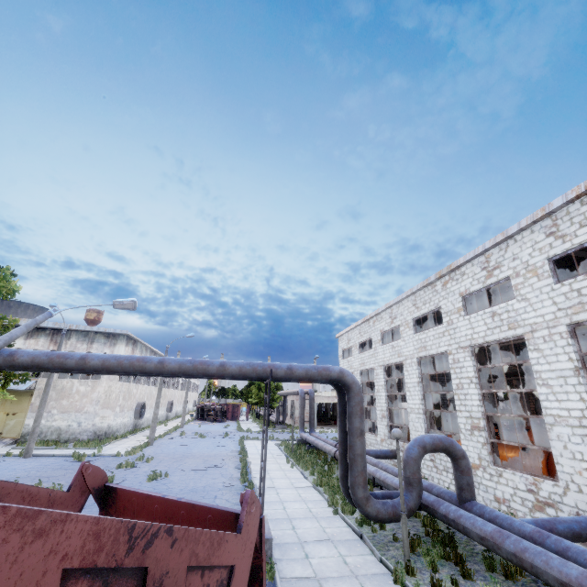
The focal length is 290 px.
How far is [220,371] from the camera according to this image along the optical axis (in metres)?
9.41

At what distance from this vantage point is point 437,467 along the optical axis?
51.8 ft

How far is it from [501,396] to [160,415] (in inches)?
2356

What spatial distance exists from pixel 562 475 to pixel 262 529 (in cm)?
1176

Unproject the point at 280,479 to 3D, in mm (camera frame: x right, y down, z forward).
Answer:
(-748, 10441, 16500)

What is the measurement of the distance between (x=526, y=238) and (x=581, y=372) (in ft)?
17.5

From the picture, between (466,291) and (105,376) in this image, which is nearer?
(466,291)

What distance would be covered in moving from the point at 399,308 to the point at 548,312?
10389 millimetres

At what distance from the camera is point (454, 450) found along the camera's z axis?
9.98m

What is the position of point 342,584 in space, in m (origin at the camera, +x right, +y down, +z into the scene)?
(1.20, 7.12, 7.18)

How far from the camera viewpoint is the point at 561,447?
32.7 ft

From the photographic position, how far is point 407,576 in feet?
24.9

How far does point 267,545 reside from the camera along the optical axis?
8.05 meters

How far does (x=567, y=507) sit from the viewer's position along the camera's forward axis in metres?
9.65

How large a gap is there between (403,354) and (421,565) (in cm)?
1298

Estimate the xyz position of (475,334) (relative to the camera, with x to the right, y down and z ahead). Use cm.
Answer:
(871, 195, 1405)

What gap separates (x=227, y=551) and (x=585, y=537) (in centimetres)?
1089

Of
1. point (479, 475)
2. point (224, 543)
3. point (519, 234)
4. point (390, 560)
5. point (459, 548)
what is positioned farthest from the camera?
point (479, 475)

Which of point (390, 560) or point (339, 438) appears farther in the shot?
point (339, 438)

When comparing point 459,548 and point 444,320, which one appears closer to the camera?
point 459,548

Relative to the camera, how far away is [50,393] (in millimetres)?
26656

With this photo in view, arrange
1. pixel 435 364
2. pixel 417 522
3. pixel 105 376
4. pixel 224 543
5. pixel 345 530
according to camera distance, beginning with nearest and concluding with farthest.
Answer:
pixel 224 543 → pixel 345 530 → pixel 417 522 → pixel 105 376 → pixel 435 364

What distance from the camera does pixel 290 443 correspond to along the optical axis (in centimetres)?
2870
